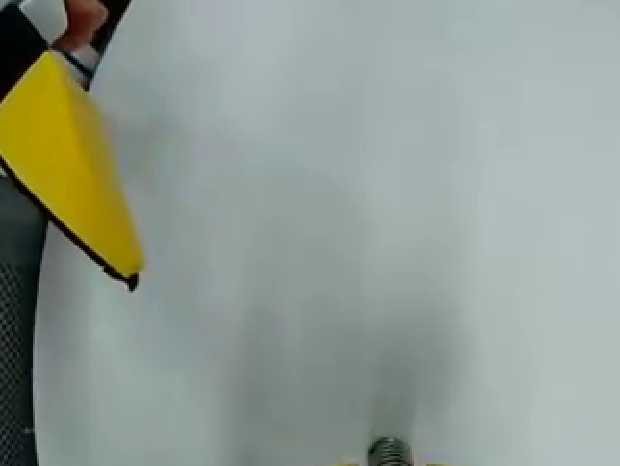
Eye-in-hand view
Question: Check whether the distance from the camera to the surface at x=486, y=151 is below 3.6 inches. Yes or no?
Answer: no

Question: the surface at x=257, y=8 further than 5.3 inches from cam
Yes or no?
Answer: yes

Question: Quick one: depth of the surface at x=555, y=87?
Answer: ~6.5 inches

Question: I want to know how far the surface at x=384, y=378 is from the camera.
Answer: ~5.5 inches

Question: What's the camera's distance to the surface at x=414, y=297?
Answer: ~5.8 inches

